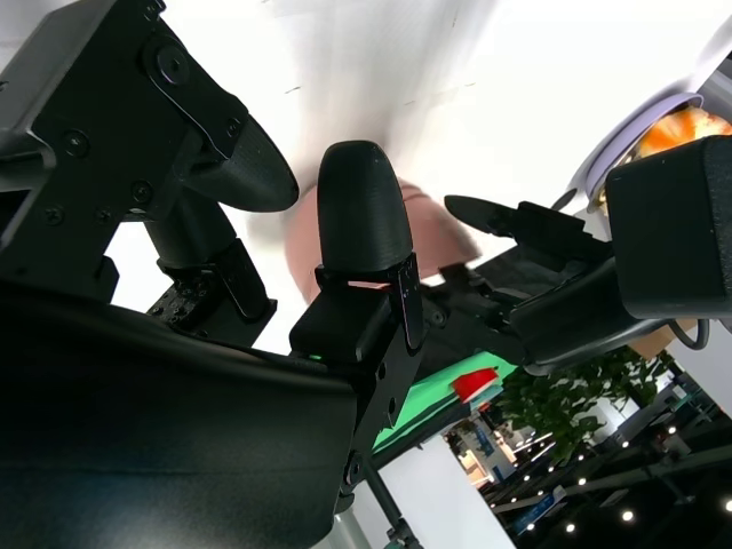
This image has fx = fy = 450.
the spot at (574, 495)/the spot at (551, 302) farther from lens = spot at (574, 495)
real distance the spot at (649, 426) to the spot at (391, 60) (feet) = 17.6
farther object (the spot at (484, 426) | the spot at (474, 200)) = spot at (484, 426)
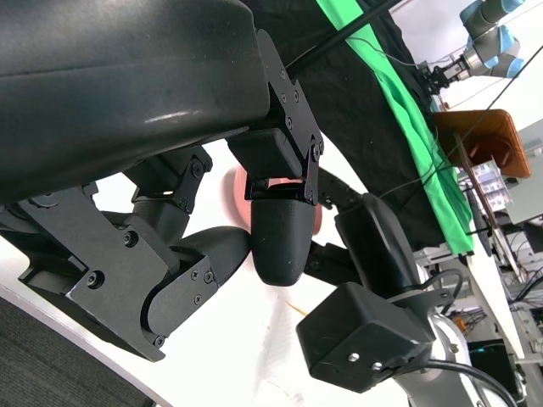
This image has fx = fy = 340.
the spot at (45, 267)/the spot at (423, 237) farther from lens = spot at (423, 237)
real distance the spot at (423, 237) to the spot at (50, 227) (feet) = 3.9
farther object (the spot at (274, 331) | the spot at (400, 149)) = spot at (400, 149)
